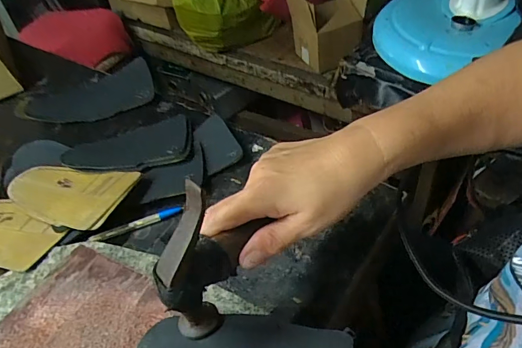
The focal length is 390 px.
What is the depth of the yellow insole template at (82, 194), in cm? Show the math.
Edge pixels: (7, 187), (127, 194)
Real size ≈ 13.1 cm
Apparent size = sqrt((127 - 7)^2 + (194 - 187)^2) = 120 px
Distance from the camera = focal length * real size / apparent size = 390 * 13.1 / 120 = 42.6 cm
